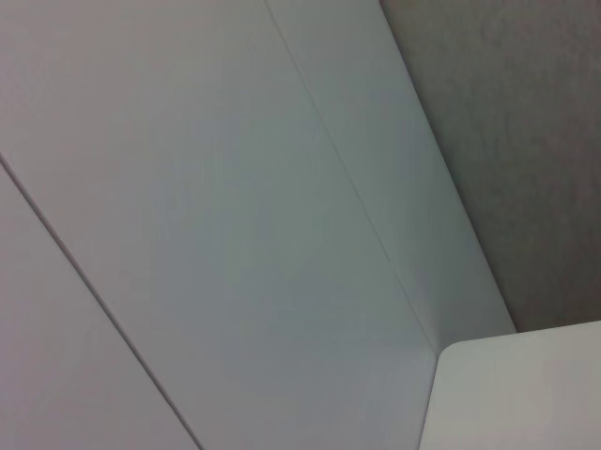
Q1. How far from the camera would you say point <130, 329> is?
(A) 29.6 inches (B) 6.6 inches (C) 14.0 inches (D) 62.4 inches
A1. (C) 14.0 inches

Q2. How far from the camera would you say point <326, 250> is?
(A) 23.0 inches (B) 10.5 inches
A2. (A) 23.0 inches

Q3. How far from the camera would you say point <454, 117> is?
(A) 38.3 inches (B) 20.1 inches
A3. (A) 38.3 inches

